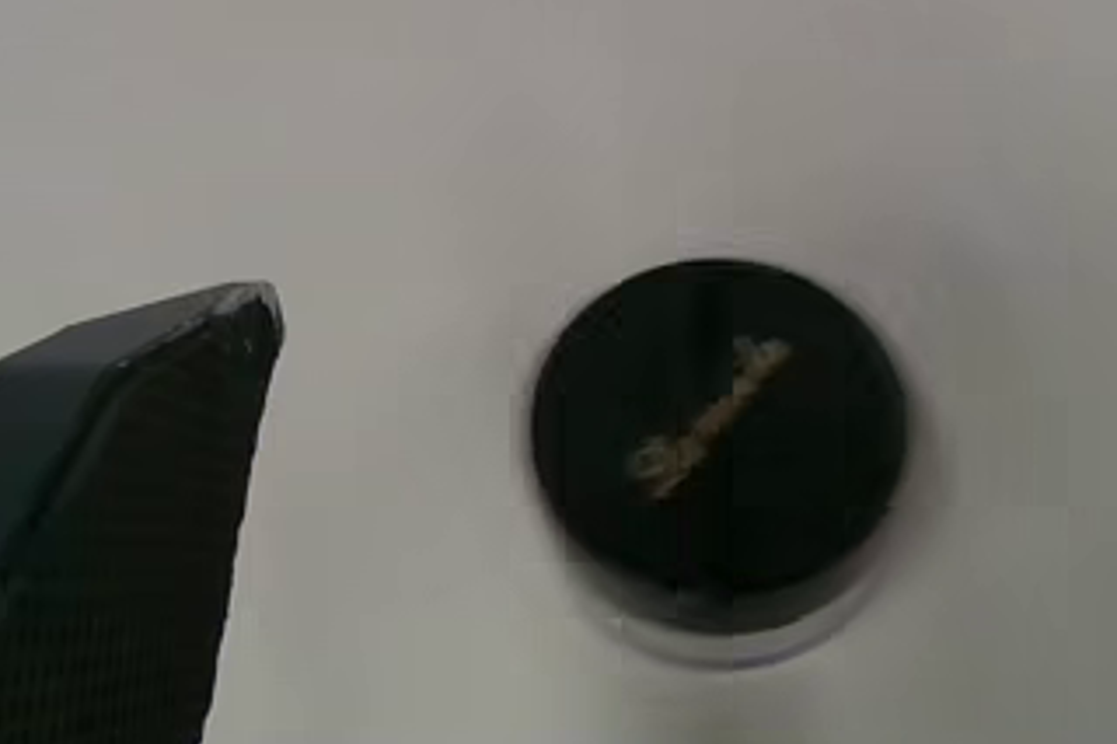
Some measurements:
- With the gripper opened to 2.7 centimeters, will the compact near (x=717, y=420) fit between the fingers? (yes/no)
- no
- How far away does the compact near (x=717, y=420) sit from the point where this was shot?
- 17.4 centimeters
